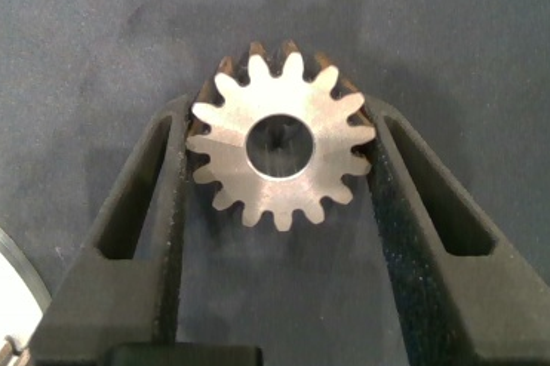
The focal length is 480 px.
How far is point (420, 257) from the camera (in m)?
0.079
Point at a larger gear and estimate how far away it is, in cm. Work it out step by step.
Pixel: (286, 104)
Opposite edges: (243, 206), (314, 78)
Span in pixels = √((314 − 243)² + (206 − 78)²) = 146 px
Physical span ≈ 3.4 cm
Depth = focal length × physical span ÷ span in pixels = 480 × 3.4 ÷ 146 = 11.2 cm
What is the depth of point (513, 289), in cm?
7.0
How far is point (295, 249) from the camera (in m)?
0.142
